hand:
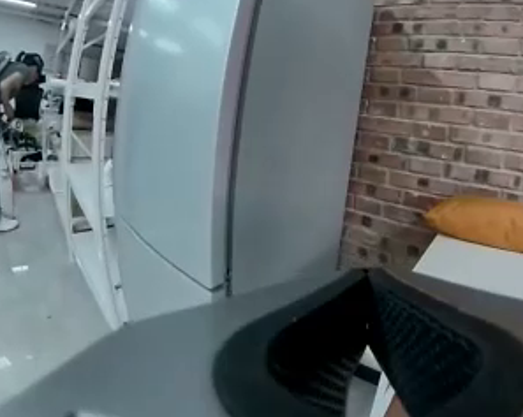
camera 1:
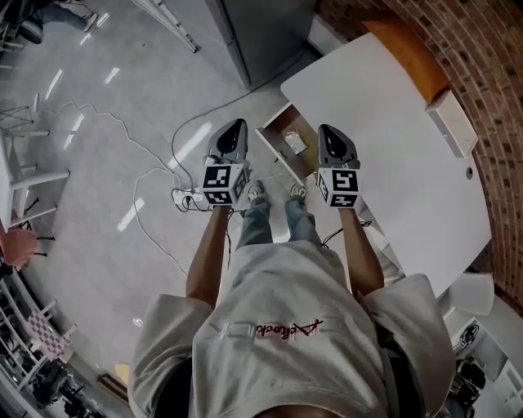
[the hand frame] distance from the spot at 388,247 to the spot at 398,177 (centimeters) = 25.7
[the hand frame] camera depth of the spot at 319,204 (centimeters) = 74.5
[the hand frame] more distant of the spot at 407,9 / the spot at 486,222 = spot at 407,9
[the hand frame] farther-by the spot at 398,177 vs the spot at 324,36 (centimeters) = 24.7
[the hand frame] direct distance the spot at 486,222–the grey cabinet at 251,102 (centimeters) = 59.7
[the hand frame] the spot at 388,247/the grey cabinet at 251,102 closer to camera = grey cabinet at 251,102
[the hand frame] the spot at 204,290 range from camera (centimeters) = 53.2
